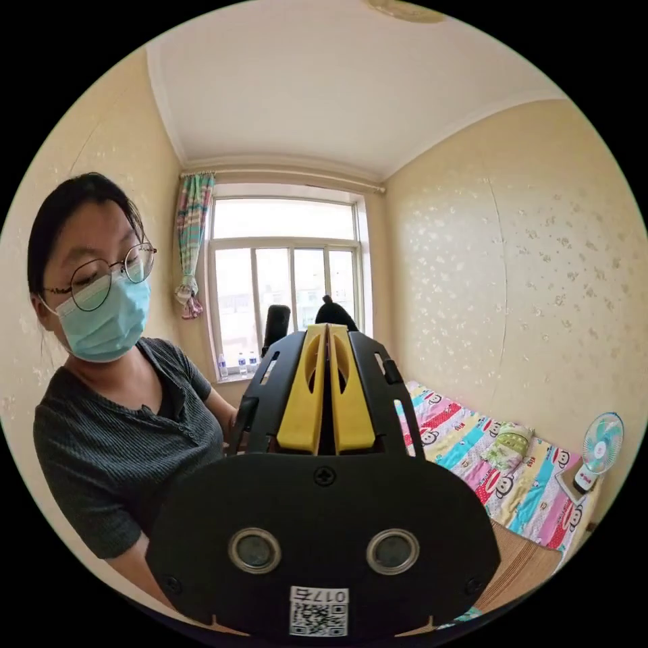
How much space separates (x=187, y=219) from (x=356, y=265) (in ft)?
6.33

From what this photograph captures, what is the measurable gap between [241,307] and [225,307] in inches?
6.73

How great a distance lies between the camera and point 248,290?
1.85m

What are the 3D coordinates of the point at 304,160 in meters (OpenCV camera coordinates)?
(-0.211, -1.844, 1.556)

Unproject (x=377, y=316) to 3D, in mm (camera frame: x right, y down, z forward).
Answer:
(649, -163, 2177)

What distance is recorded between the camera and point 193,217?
4.104 feet

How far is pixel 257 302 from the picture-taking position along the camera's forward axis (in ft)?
6.19

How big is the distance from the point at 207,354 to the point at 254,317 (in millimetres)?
620

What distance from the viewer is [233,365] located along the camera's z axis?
184.7 cm

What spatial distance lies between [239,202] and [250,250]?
2.071 feet

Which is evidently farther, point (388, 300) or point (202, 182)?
point (388, 300)

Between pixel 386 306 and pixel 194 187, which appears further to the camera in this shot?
pixel 386 306

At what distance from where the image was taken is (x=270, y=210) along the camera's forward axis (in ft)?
6.09

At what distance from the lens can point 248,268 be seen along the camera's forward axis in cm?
183.2

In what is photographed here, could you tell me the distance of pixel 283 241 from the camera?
192.4cm

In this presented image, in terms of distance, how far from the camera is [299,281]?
2058 millimetres
